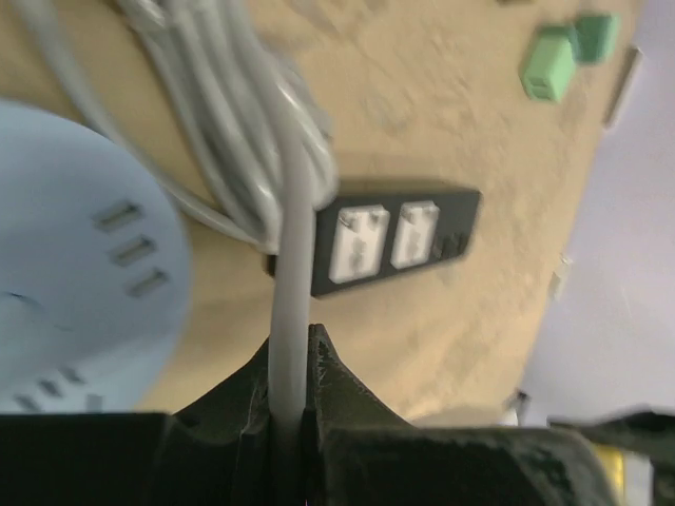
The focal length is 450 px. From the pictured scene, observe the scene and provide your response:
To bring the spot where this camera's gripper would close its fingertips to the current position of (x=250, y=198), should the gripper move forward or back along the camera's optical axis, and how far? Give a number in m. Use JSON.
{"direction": "forward", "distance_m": 0.026}

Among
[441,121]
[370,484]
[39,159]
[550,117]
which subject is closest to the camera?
[370,484]

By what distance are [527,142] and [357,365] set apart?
10.33 inches

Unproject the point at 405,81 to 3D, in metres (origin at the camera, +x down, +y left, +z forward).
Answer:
(-0.096, -0.038, 0.255)

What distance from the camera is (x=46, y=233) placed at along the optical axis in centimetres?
11.3

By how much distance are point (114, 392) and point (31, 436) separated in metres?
0.125

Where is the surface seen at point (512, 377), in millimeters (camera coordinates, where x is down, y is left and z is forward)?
(182, -253, 660)

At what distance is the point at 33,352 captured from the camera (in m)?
0.120

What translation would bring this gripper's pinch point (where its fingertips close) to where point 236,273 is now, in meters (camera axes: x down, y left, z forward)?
(-0.017, 0.034, 0.057)

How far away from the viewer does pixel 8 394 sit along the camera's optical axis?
11.8cm

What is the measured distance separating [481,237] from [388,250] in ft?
0.641

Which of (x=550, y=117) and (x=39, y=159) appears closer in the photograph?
(x=39, y=159)

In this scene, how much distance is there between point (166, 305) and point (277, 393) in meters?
0.076

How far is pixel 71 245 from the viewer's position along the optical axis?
4.67 inches

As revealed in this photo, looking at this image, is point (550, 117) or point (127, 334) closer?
point (127, 334)

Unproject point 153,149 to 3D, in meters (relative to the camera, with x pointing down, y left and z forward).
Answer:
(-0.037, 0.065, 0.158)

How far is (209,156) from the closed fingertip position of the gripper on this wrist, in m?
0.074

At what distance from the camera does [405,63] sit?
0.250 metres

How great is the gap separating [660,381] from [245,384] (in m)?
0.708

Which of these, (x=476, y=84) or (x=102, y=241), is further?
(x=476, y=84)

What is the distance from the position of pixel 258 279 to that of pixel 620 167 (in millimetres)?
598

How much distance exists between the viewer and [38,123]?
10.5cm

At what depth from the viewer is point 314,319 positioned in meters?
0.258

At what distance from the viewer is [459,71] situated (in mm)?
293

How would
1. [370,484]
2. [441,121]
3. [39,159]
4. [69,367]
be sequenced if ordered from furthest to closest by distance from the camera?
[441,121], [69,367], [39,159], [370,484]

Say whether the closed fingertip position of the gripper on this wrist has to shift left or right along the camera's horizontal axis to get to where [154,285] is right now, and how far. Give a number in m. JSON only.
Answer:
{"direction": "left", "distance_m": 0.047}

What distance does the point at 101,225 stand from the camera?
0.406 feet
